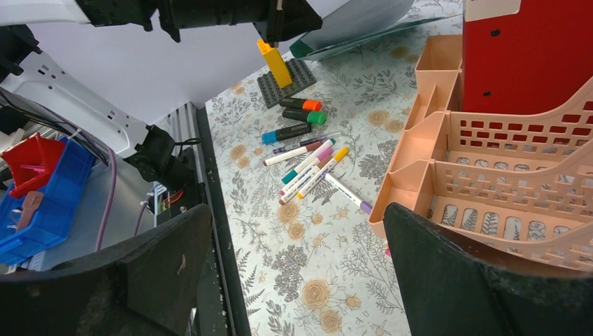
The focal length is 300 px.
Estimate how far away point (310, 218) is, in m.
0.496
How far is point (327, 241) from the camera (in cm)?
46.1
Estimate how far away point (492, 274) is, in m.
0.066
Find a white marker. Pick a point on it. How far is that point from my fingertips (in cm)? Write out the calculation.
Where the fingertips would meet: pixel (297, 208), depth ≈ 14.9 cm
White marker: pixel (343, 153), depth ≈ 53.5 cm
Ahead = object depth - fingertip depth = 53.5 - 14.9 = 38.6 cm
Right of the fingertips ≈ 7.8 cm
Down from the fingertips ≈ -5.0 cm
Distance = √(ahead² + right² + down²) = √(38.6² + 7.8² + (-5.0)²) = 39.7 cm
